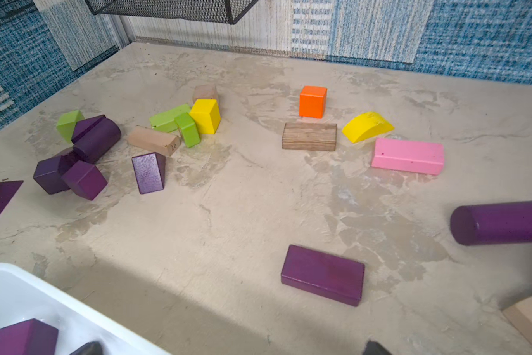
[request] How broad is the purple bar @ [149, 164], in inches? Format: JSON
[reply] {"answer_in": 1.4}
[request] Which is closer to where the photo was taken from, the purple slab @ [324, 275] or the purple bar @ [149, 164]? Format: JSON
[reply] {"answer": "purple slab"}
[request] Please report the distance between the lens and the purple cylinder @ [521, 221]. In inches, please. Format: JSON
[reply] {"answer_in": 7.5}
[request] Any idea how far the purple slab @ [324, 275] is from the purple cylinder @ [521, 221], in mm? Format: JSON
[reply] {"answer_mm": 146}
